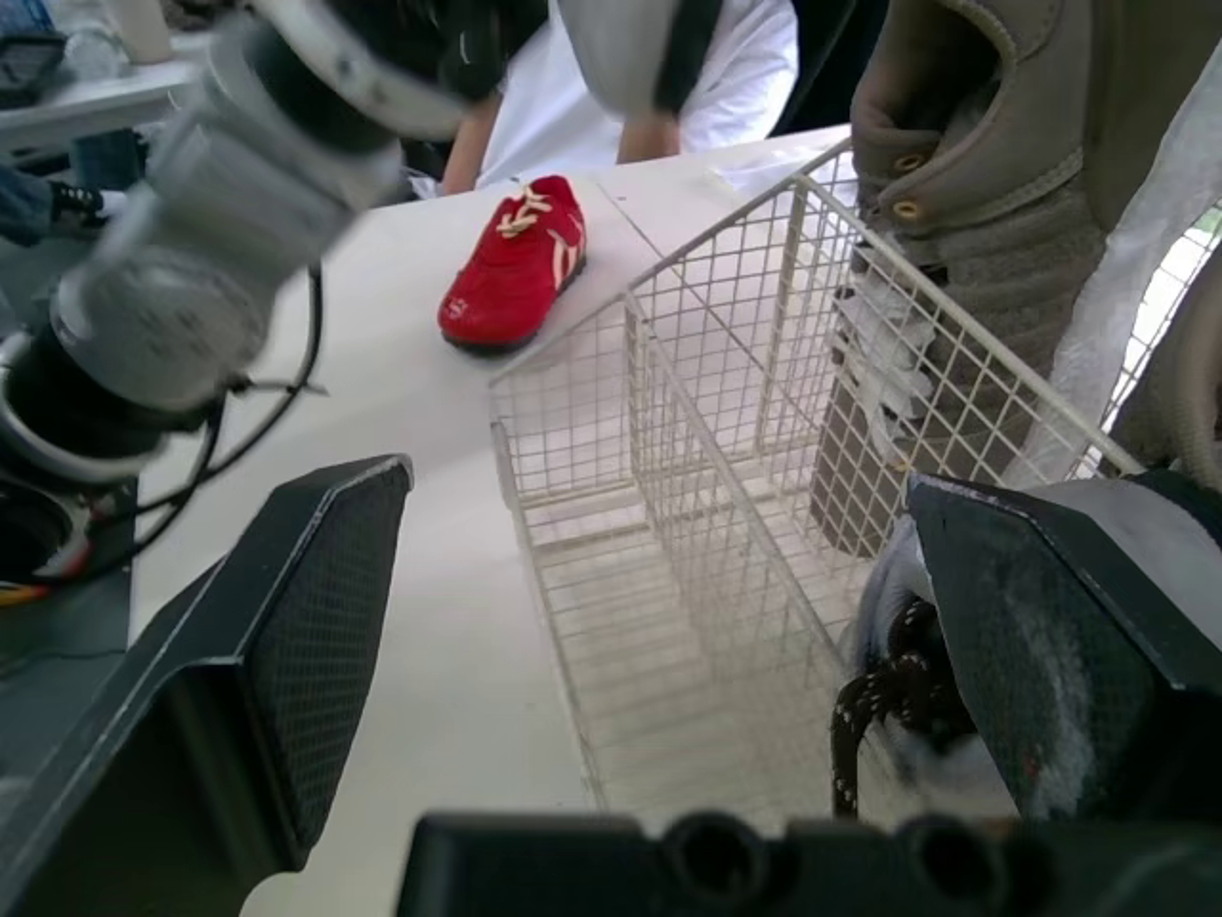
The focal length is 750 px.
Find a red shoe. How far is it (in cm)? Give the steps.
Position in the image: (527, 256)
Opposite edges: (478, 243), (560, 292)
Span in pixels = sqrt((560 - 478)**2 + (292 - 243)**2) = 96 px
Real span ~ 6.8 cm
Depth = focal length * real span / span in pixels = 750 * 6.8 / 96 = 53.1 cm
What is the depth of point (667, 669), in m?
0.328
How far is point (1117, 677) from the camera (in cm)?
6.3
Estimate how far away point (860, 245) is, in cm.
25.5
